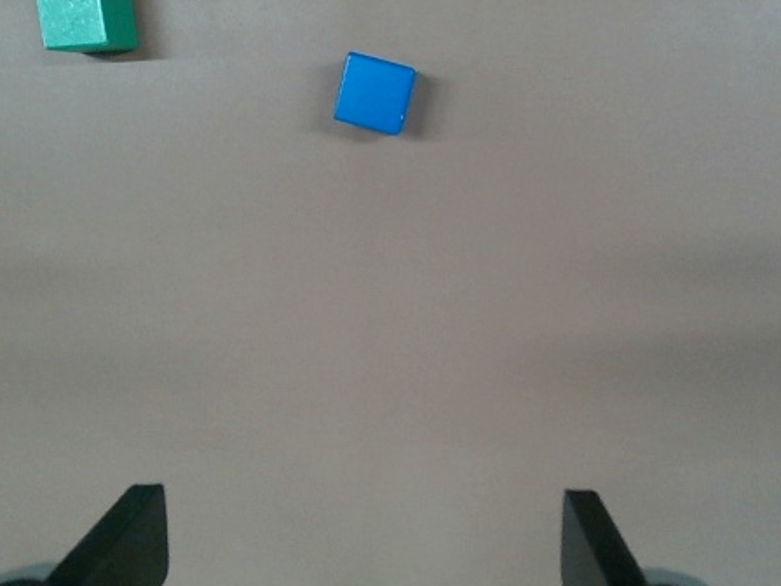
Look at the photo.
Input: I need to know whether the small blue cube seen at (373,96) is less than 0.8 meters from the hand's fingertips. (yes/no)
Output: Yes
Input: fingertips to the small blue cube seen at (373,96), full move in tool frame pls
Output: Left 0.016 meters, then up 0.140 meters, then forward 0.343 meters
